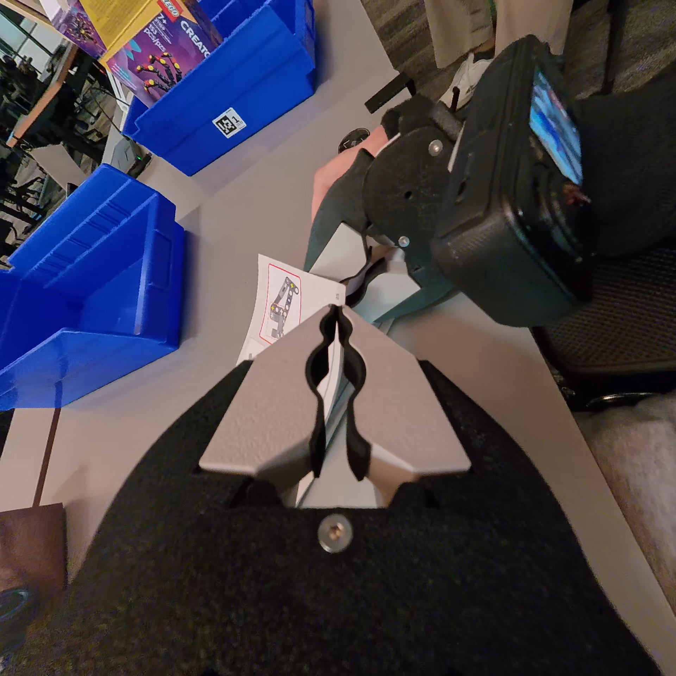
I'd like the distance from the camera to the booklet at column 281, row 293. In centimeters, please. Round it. 20 cm
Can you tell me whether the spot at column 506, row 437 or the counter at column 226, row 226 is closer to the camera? the spot at column 506, row 437
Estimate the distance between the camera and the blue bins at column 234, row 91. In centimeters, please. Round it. 38 cm
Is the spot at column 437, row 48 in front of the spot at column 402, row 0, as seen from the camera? yes
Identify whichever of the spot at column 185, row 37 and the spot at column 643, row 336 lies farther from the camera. the spot at column 185, row 37
